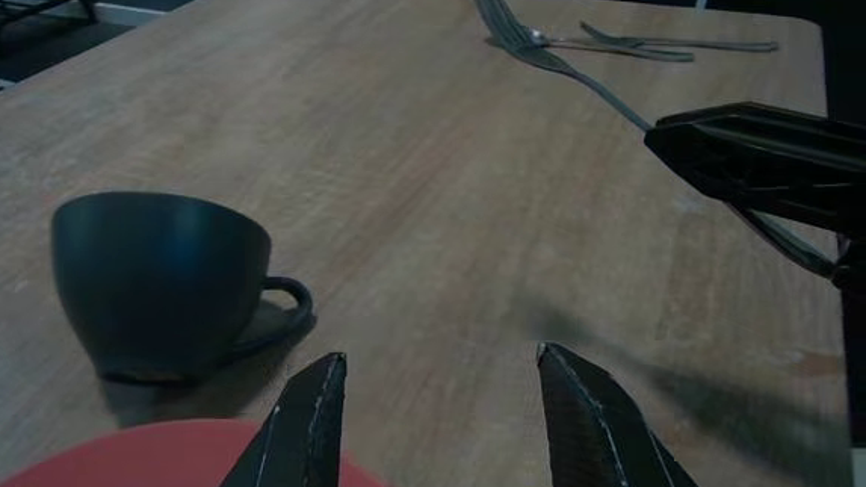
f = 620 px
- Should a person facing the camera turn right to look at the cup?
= yes
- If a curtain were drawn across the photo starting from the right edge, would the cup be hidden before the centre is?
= no
